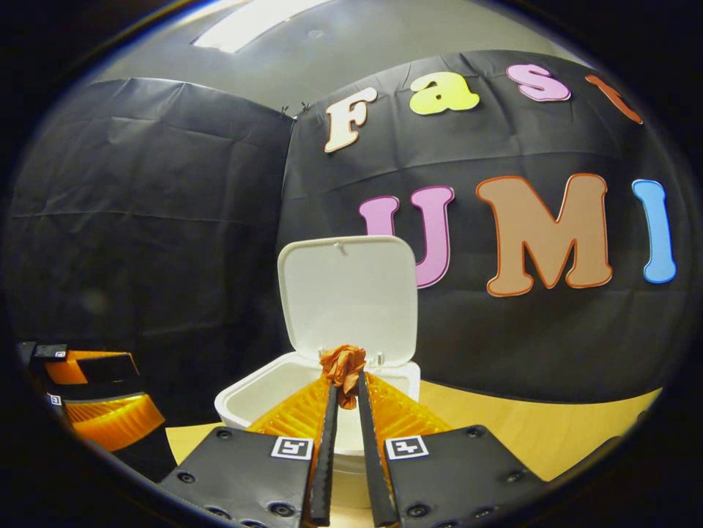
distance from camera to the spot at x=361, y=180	79.7cm
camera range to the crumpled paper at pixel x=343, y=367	13.2cm
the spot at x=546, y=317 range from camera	40.9cm
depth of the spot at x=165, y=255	74.6cm
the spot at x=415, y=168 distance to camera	64.9cm
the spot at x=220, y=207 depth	87.0cm
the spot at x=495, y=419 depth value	35.7cm
